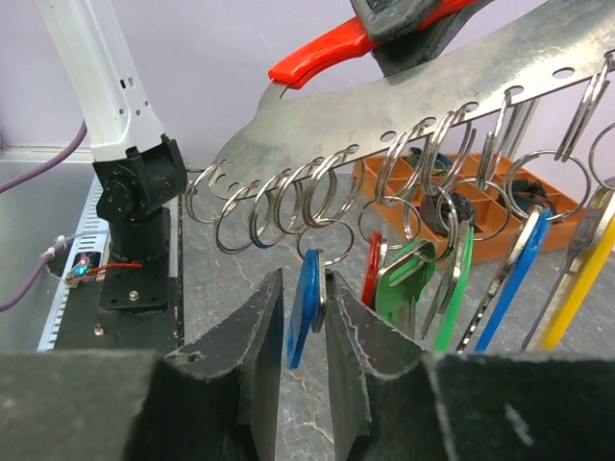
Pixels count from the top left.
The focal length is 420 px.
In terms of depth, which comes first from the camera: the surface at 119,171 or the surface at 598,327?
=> the surface at 119,171
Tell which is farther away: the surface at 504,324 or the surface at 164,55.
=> the surface at 164,55
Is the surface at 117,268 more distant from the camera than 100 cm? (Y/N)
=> N
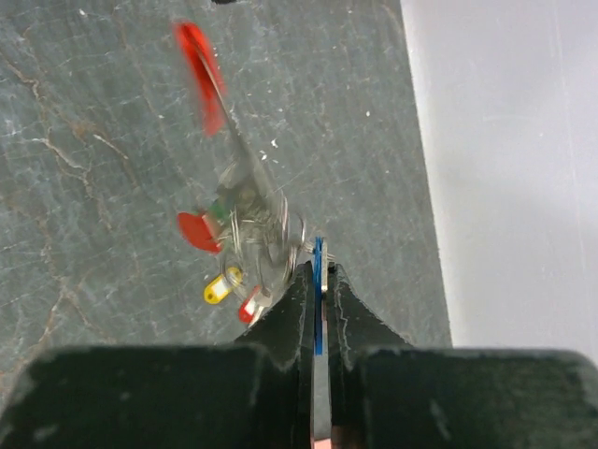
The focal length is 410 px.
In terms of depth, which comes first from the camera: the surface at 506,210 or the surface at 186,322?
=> the surface at 186,322
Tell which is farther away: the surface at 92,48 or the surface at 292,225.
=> the surface at 292,225
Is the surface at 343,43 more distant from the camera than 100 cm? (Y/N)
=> N
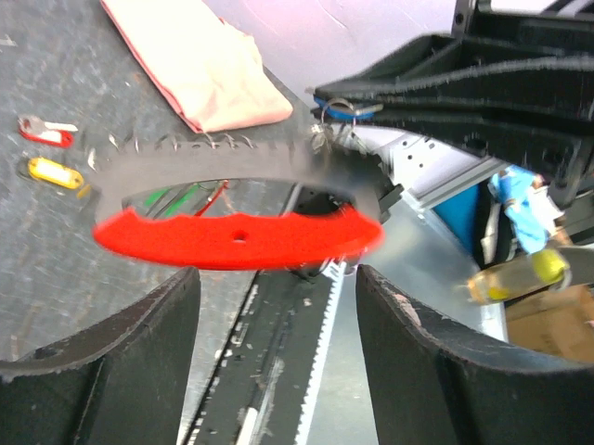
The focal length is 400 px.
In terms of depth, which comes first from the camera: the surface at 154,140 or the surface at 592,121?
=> the surface at 592,121
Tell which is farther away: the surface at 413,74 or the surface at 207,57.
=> the surface at 207,57
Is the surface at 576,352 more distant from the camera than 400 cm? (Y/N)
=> N
